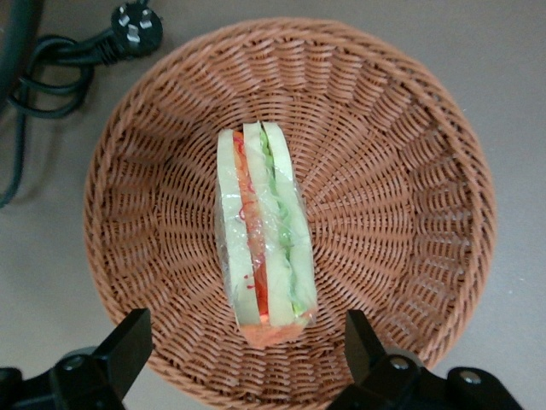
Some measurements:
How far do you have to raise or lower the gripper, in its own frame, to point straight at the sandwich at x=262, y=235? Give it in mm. Shift 33 millimeters up.
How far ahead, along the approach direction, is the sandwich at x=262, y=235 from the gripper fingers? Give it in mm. Approximately 32 millimeters.
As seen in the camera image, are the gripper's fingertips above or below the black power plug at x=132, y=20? The gripper's fingertips appear below the black power plug at x=132, y=20 in the camera image.
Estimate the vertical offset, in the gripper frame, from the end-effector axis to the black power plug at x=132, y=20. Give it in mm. It's 178 millimeters up.
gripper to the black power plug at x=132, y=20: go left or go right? Should be left.
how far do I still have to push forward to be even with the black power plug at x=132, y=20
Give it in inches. 4.6 inches from the fingertips.
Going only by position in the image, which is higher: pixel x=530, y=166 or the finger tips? Pixel x=530, y=166 is higher in the image.
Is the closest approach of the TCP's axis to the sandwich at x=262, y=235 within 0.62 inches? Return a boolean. false
